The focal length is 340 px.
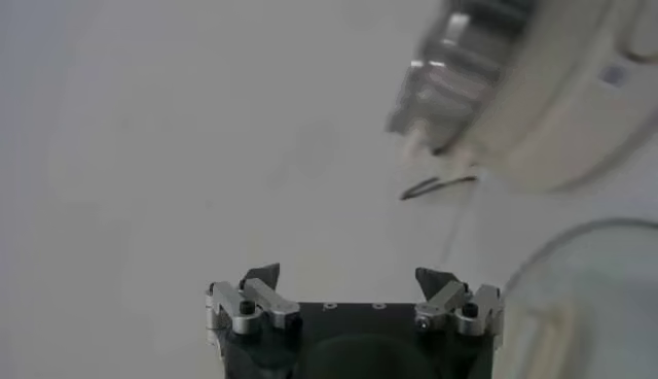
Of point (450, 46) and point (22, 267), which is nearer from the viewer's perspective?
point (450, 46)

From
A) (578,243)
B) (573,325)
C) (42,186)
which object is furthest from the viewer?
(42,186)

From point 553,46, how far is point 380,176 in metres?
0.394

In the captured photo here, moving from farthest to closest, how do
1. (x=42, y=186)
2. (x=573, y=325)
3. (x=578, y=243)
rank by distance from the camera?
1. (x=42, y=186)
2. (x=578, y=243)
3. (x=573, y=325)

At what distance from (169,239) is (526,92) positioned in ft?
2.064

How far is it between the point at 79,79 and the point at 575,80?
796 mm

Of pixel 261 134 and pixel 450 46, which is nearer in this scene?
pixel 450 46

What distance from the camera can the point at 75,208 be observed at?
0.654 metres

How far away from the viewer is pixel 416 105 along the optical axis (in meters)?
0.359

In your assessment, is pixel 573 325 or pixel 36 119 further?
pixel 36 119

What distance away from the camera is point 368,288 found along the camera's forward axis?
0.663m

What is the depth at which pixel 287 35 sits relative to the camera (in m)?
0.667

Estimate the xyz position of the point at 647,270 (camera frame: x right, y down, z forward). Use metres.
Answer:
(0.256, 0.060, 0.270)

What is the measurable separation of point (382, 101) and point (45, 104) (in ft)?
2.162

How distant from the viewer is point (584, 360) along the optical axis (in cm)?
26.0

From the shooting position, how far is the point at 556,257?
1.194ft

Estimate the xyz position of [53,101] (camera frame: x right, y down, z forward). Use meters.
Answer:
(-0.534, -0.181, 0.652)

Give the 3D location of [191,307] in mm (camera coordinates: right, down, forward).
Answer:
(-267, 218, 656)

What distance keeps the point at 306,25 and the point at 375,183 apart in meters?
0.342

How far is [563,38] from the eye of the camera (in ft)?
0.967

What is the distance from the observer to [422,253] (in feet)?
2.196

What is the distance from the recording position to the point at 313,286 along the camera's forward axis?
2.162 feet

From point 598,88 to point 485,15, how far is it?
122mm
